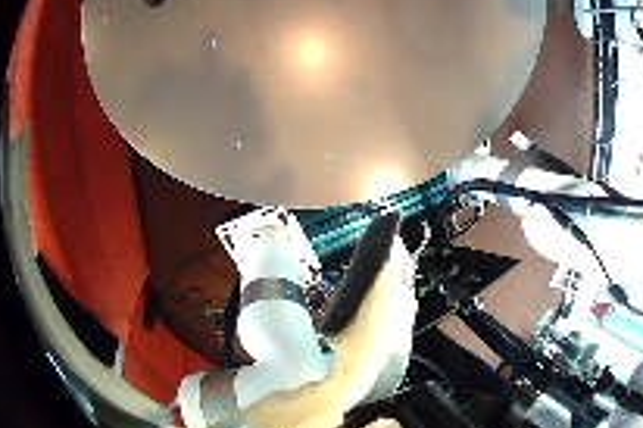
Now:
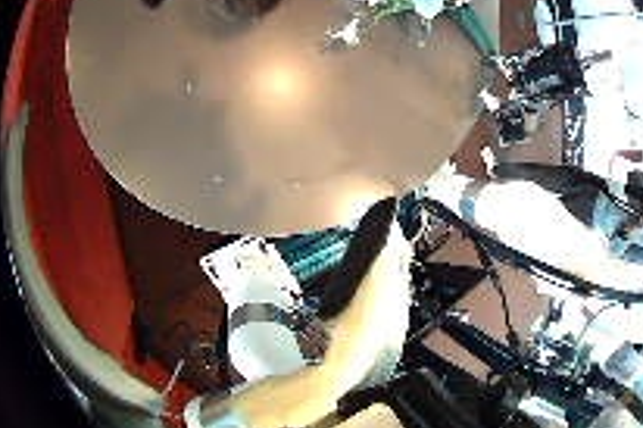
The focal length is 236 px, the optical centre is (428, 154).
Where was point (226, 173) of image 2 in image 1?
[248, 137]
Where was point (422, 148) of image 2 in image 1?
[461, 125]
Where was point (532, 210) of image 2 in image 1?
moved
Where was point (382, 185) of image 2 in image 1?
[414, 161]
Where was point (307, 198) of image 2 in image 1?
[334, 170]
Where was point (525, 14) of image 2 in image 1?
out of view
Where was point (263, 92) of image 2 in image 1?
[295, 52]
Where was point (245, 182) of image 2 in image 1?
[268, 148]
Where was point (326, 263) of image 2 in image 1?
[349, 239]
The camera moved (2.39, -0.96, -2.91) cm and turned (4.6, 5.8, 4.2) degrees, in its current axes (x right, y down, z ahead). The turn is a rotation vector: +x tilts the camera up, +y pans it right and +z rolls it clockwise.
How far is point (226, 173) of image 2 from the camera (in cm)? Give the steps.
In image 1: (248, 137)
Lens distortion: too large to triangulate
Depth by eye: about 24.9 cm
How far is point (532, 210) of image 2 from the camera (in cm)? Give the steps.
In image 1: it moved, so can't triangulate
Depth by eye: about 35.5 cm
